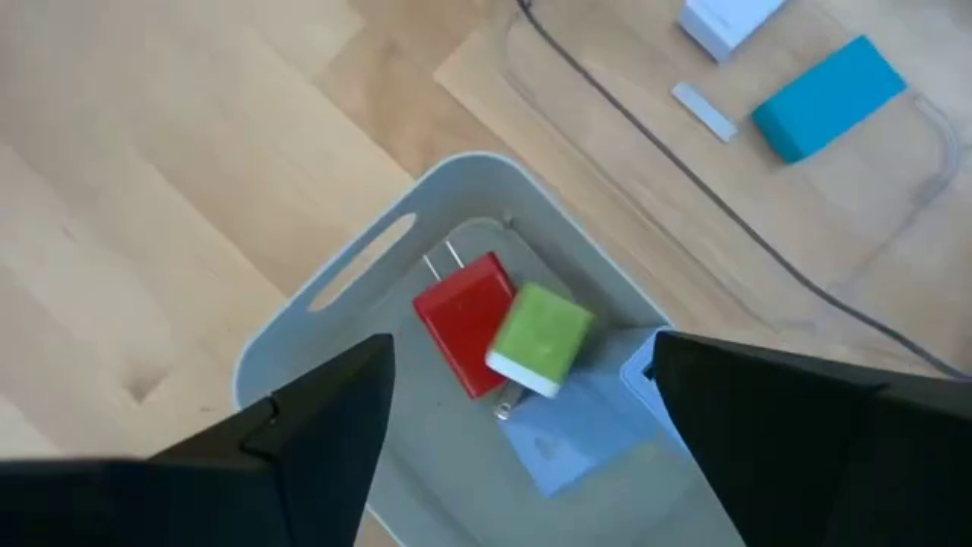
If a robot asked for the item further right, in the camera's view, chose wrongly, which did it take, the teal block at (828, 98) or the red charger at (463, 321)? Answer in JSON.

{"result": "the red charger"}

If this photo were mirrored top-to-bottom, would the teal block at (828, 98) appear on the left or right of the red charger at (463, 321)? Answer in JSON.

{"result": "right"}

